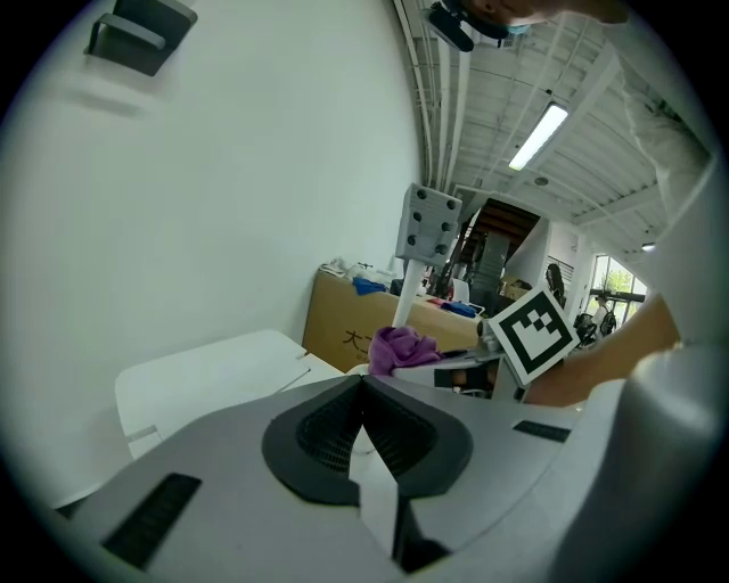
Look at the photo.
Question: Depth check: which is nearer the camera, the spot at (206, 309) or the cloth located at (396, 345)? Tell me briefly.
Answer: Looks like the cloth located at (396, 345).

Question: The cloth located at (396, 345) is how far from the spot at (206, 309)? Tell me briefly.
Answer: Roughly 461mm in a straight line.

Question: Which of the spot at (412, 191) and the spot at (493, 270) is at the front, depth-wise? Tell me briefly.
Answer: The spot at (412, 191) is closest.

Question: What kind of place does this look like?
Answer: It looks like an indoor workshop or warehouse-like room with a high white ceiling and exposed pipes.

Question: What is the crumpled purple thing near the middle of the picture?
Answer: It looks like a piece of cloth, perhaps a towel.

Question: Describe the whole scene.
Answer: A fisheye view from a gripper shows its grey and black jaws in front of a white tabletop beside a plain white wall. Beyond them are a crumpled purple cloth, a second device with a black-and-white square marker, and a large brown cardboard box with things on top. A person's arm and part of their face are visible on the right, under a high ceiling with strip lights.

